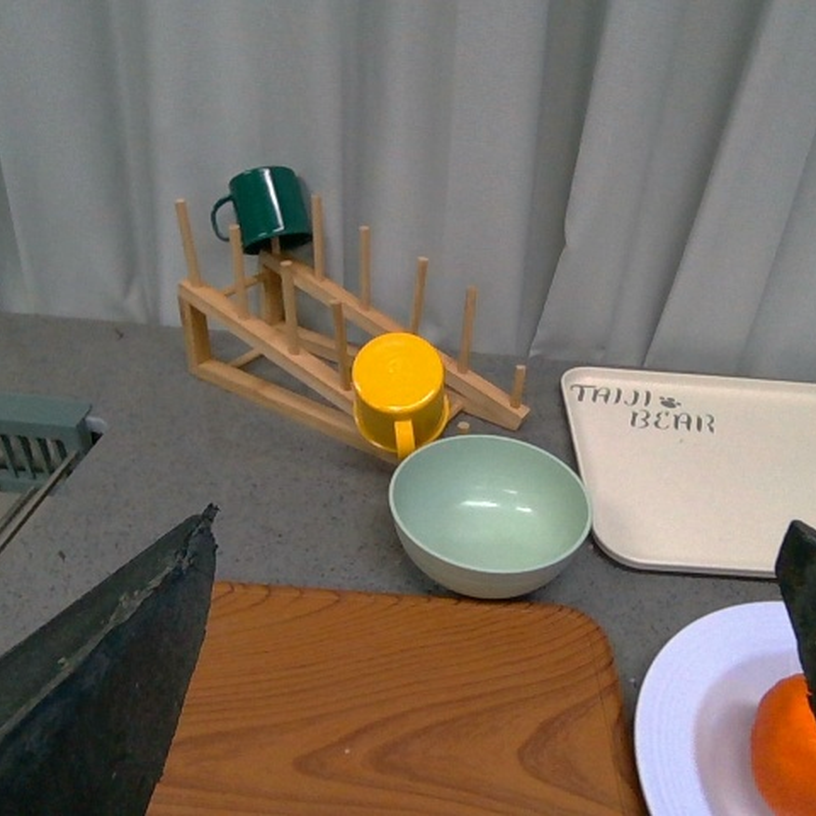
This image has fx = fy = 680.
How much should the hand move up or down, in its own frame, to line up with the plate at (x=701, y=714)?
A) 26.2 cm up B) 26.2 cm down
B
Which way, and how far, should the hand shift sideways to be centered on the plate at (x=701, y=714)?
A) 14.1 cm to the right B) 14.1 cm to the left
A
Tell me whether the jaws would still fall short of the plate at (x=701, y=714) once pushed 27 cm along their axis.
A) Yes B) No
B
